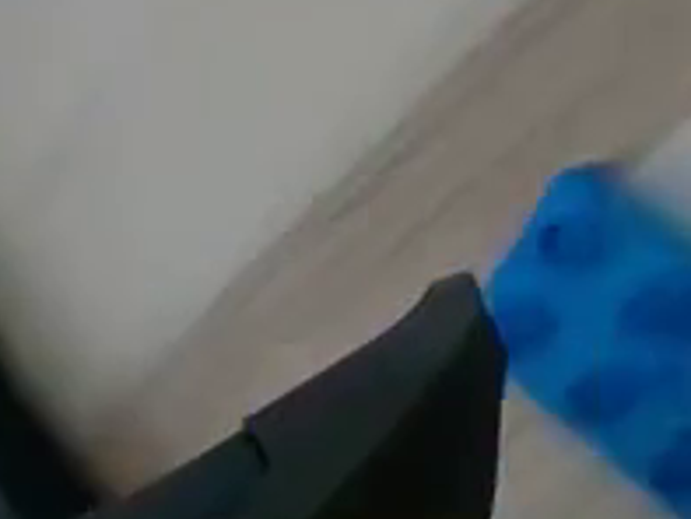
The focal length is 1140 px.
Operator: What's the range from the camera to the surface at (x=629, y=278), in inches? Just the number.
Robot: 6.0
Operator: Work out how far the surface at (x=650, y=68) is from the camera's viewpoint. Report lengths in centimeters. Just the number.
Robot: 17.0
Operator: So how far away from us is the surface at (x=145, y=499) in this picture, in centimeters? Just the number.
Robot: 7.2
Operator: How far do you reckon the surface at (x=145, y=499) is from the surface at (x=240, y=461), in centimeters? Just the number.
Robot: 0.6
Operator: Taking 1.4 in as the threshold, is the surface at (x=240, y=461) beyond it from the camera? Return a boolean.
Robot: True
